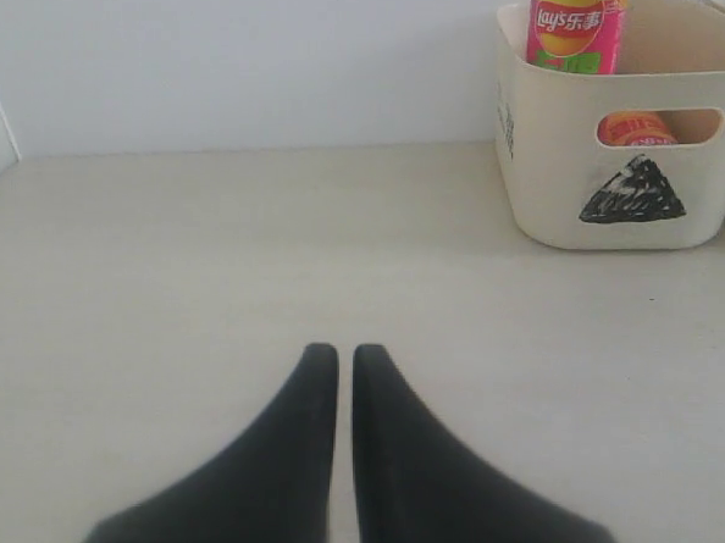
the triangle bin at (698, 201) further than 200 mm from cam
(yes/no) Answer: Yes
the surface at (166, 186) further than 250 mm from cam
(yes/no) Answer: Yes
the surface at (284, 4) further than 960 mm from cam
(yes/no) Answer: No
the surface at (68, 177) further than 400 mm from cam
(yes/no) Answer: Yes
the surface at (566, 500) further than 100 mm from cam
(yes/no) Answer: Yes
the surface at (313, 11) further than 200 mm from cam
(yes/no) Answer: Yes
Checking: how far is the surface at (42, 170) from my camera right now? Answer: 644 mm
